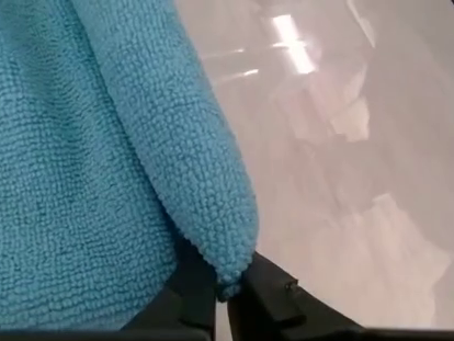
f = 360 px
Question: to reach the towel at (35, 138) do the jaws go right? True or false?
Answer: False

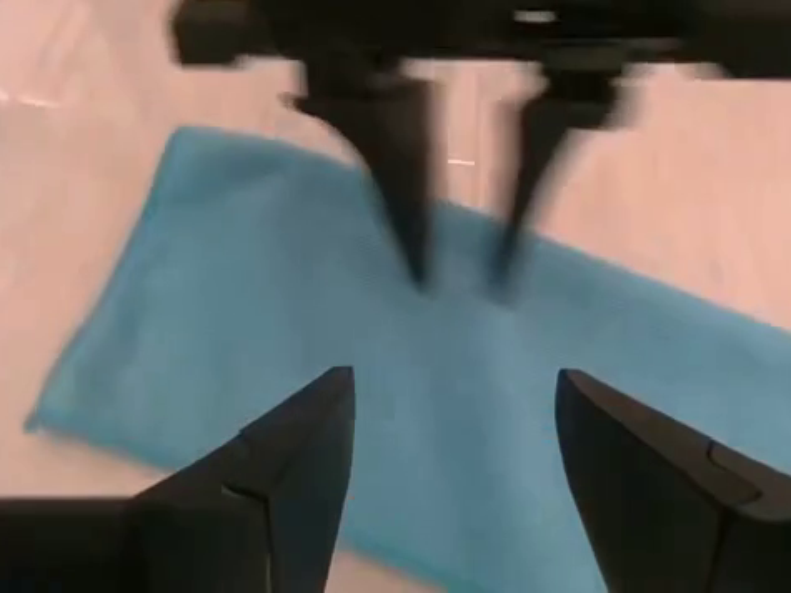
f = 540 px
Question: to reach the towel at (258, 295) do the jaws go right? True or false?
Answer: False

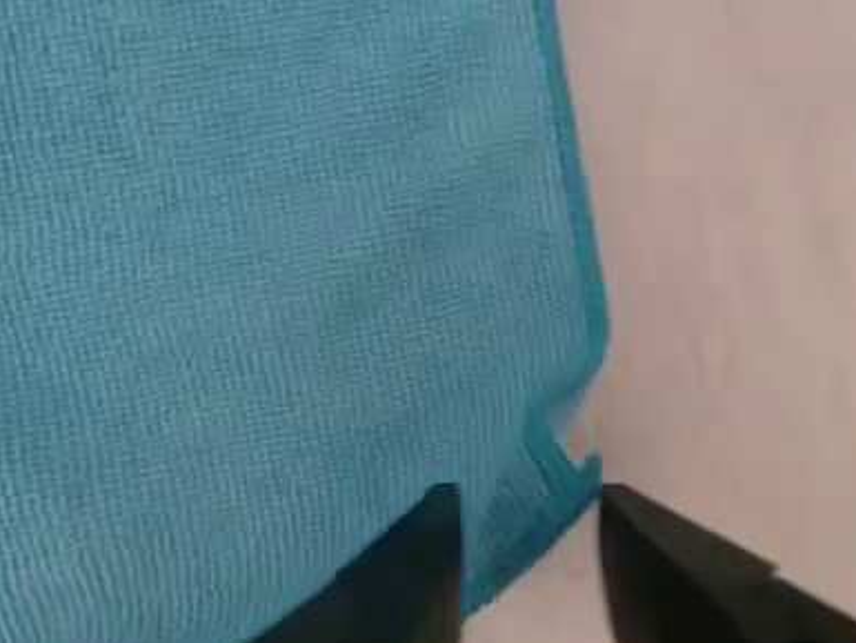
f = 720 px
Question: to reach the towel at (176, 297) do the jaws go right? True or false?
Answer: False

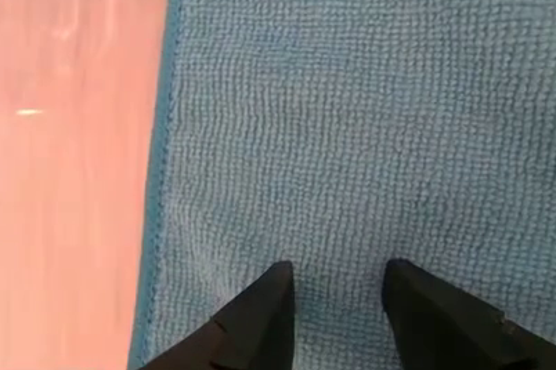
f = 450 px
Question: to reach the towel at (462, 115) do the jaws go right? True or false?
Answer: True

